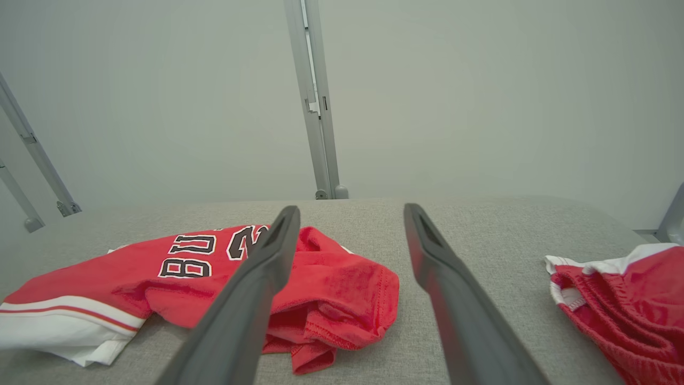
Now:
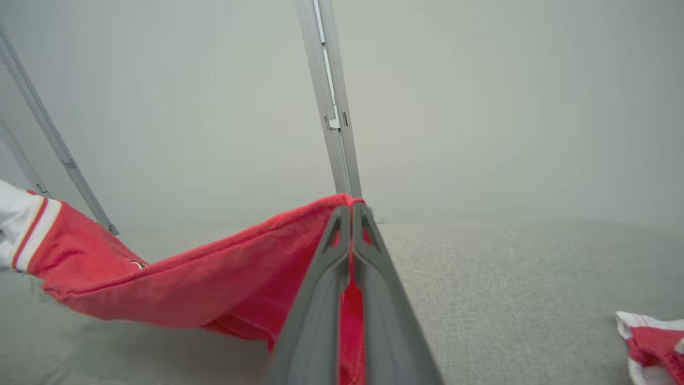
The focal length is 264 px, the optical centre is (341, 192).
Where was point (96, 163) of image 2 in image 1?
[60, 138]
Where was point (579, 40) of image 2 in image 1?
[533, 44]
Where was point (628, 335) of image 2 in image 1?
[553, 271]
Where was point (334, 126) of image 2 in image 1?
[314, 109]
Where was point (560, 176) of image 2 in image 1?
[513, 164]
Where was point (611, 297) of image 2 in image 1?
[543, 247]
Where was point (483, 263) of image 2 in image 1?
[445, 224]
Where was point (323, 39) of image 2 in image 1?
[306, 25]
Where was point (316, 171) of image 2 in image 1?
[295, 152]
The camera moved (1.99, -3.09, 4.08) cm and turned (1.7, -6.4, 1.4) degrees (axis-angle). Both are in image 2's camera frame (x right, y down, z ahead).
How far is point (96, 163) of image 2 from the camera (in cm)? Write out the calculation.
Match in image 1: (60, 138)
Lens distortion: too large to triangulate
Depth: about 92.0 cm
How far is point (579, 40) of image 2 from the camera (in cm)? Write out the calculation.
Match in image 1: (533, 44)
Lens distortion: too large to triangulate
Depth: about 48.7 cm
